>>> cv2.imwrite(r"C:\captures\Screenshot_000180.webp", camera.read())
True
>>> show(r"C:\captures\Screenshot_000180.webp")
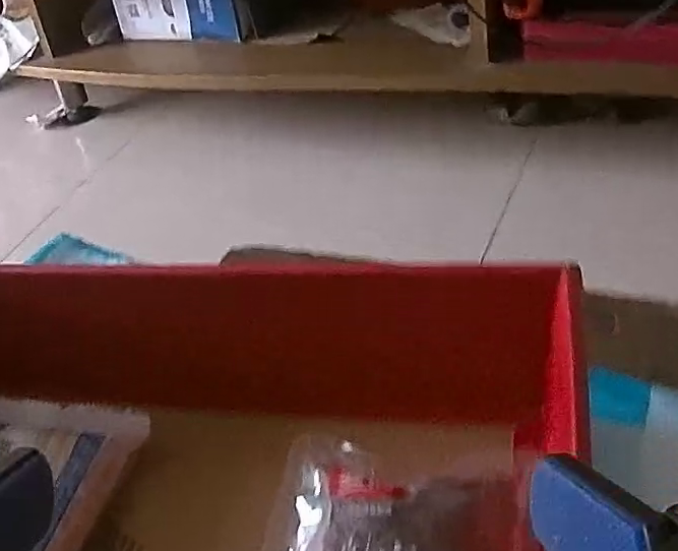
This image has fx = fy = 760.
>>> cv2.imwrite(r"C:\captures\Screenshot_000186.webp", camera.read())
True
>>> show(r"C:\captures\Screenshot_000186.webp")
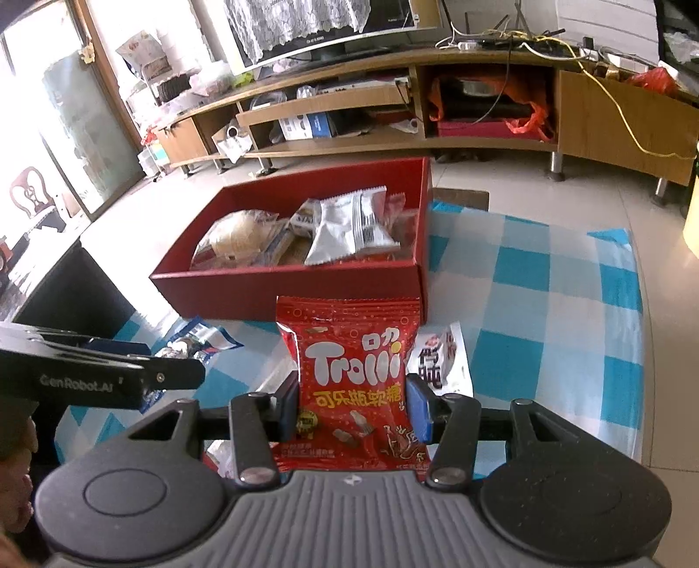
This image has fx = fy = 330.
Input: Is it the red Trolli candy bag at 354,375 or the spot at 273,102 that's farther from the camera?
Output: the spot at 273,102
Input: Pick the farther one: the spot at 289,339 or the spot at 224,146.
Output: the spot at 224,146
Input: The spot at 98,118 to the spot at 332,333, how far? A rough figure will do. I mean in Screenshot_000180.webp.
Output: 1051 millimeters
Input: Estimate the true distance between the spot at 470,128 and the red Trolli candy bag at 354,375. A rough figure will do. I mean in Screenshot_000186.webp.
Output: 897 millimeters
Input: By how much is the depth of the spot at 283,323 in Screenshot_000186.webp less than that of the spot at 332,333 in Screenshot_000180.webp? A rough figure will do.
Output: 124 millimeters
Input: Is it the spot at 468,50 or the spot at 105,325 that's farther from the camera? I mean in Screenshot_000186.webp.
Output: the spot at 468,50
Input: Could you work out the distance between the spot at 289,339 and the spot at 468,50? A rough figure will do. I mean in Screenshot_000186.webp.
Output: 934 millimeters
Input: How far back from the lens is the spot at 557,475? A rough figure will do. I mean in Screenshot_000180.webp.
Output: 116 millimeters
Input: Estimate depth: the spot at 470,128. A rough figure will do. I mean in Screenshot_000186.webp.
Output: 781 millimeters
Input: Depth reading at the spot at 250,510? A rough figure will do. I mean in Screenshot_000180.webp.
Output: 260 millimeters
